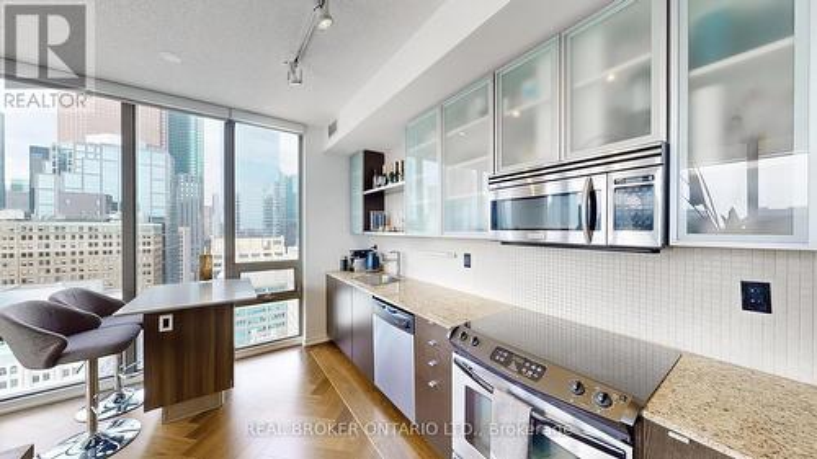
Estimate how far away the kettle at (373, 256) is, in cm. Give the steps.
Opposite edges: (374, 244), (376, 271)
True span ≈ 32.6 cm
Apparent span = √((376 − 374)² + (271 − 244)²) = 27 px
Focal length ≈ 300 px
Depth = focal length × true span / apparent span = 300 × 32.6 / 27 = 362.2 cm
